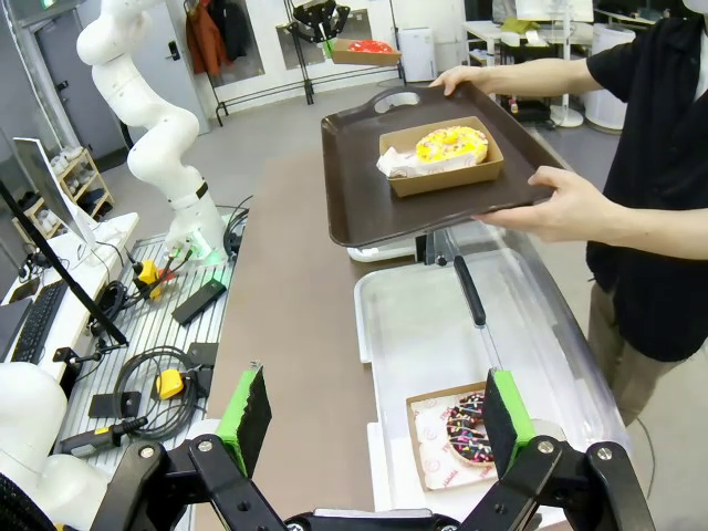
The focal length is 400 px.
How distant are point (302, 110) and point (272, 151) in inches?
33.97

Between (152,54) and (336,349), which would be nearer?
(336,349)

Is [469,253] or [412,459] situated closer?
[412,459]

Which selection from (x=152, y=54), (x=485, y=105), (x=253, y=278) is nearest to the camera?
(x=485, y=105)

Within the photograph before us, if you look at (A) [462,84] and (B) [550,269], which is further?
(B) [550,269]

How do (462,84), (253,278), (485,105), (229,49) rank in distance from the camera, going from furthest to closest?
(229,49) → (253,278) → (462,84) → (485,105)

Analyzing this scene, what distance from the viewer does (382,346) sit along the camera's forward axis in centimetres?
60.2

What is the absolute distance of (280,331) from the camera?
0.671 m

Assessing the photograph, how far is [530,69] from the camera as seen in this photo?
0.629m

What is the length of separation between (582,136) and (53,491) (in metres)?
3.430

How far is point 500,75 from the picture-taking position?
644mm

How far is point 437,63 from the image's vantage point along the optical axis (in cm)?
398.0

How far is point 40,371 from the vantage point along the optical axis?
39.9 cm

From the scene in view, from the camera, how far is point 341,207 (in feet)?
1.710

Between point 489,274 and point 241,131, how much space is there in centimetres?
363.0

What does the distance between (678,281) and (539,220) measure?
305mm

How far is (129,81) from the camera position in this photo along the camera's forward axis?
30.59 inches

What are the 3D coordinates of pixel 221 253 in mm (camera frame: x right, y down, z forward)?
(-374, -58, 1080)

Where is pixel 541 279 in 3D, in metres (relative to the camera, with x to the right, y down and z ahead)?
(0.302, 0.008, 0.603)

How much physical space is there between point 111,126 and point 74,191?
57.54 inches

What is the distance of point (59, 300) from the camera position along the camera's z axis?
3.264ft

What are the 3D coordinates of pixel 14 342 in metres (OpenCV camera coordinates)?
(-1.039, 0.207, 0.889)

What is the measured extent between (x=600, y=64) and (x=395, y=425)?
0.688 m
